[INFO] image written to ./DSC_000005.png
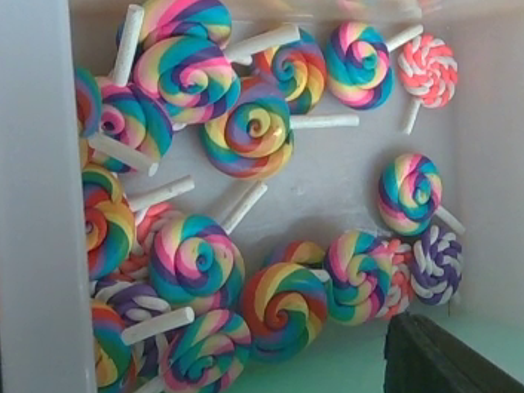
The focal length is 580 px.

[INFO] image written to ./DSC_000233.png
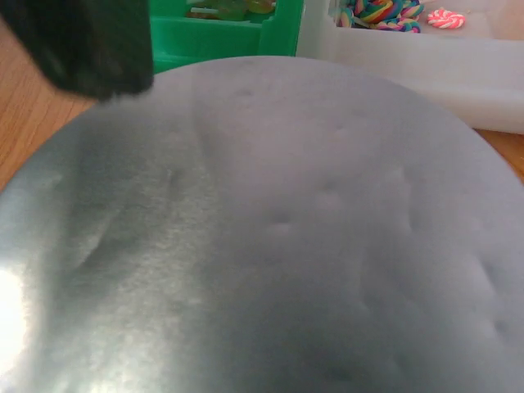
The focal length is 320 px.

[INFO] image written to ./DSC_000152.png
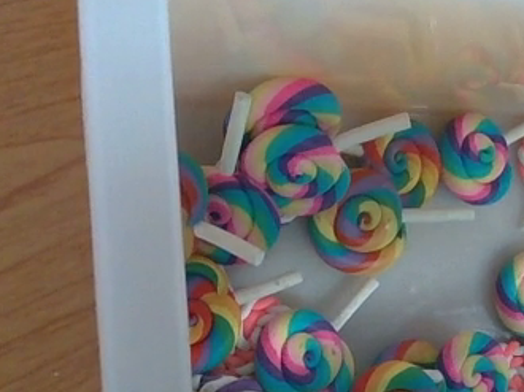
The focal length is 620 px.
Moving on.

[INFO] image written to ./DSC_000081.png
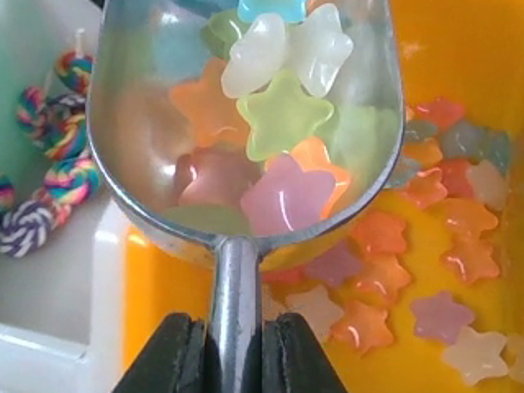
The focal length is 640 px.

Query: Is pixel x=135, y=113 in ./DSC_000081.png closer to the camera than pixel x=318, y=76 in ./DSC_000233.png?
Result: nope
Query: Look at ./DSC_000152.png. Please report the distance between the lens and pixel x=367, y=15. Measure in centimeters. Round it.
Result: 11
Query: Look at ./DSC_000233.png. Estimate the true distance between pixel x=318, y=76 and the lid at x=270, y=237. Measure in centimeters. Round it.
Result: 4
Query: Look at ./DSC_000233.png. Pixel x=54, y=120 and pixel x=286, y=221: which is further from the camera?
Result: pixel x=54, y=120
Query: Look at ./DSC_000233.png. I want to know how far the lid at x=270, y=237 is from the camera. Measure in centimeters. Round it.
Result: 4
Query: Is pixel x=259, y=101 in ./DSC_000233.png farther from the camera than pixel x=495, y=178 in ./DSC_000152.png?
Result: nope
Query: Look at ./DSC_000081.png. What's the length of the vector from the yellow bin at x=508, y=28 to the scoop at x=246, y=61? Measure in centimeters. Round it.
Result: 16
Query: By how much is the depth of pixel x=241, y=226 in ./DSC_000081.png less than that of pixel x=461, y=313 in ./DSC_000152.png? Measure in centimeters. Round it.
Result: 7
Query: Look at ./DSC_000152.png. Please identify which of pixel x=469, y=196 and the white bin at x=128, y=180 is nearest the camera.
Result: white bin at x=128, y=180
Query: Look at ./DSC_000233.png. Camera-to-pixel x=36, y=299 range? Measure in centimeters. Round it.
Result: 4
